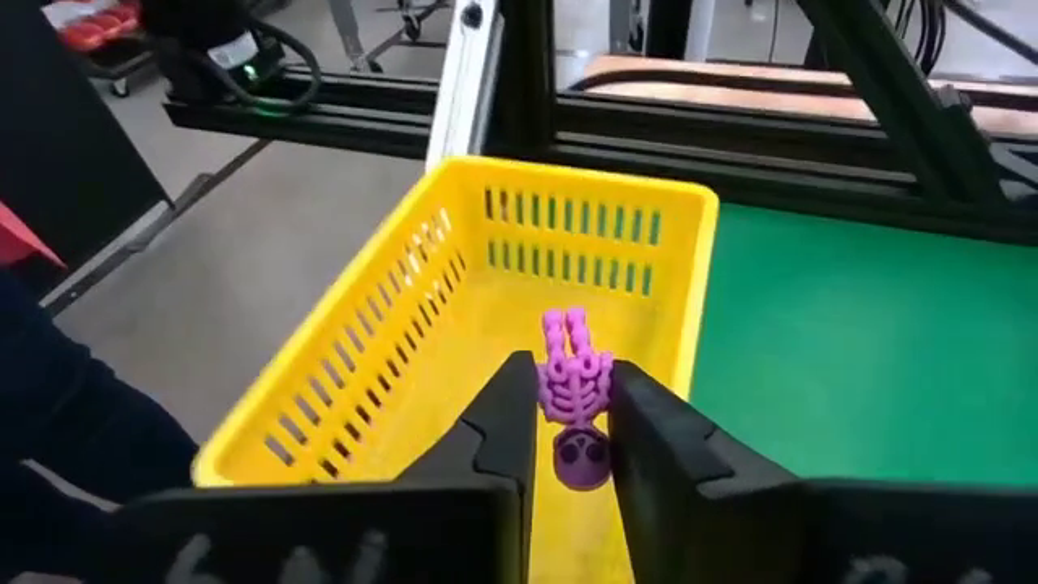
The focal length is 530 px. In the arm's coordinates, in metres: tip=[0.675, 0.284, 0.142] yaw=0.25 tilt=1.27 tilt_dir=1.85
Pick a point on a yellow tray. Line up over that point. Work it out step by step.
Yellow tray: pixel (513, 240)
Where the gripper would land: (575, 382)
Gap right in the picture ≈ -0.019 m
Gap up in the picture ≈ 0.113 m
Picture right, in the arm's axes = (cos(yaw), sin(yaw)) = (cos(0.25), sin(0.25)) = (0.969, 0.247)
Picture up, in the arm's axes = (-sin(yaw), cos(yaw)) = (-0.247, 0.969)
Move = gap right · picture right + gap up · picture up = -0.019 · (0.969, 0.247) + 0.113 · (-0.247, 0.969) = (-0.046, 0.105) m
New position = tip + move = (0.675, 0.284) + (-0.046, 0.105) = (0.629, 0.389) m
Distance to move = √((-0.046)² + 0.105²) = 0.115 m
Lined up already (within 0.02 m)? 0.115 ≥ 0.02, so no
